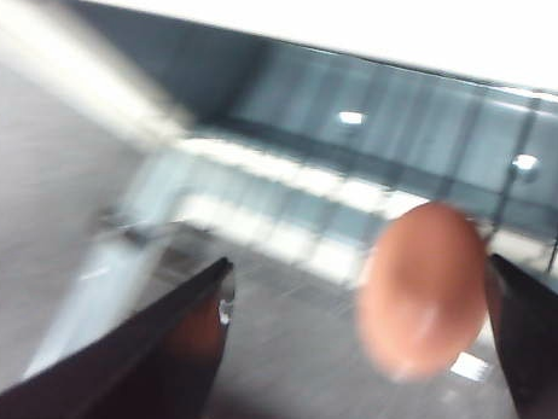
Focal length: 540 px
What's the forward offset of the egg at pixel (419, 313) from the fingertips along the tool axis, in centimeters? 5cm
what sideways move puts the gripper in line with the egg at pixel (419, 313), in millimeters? 20mm right
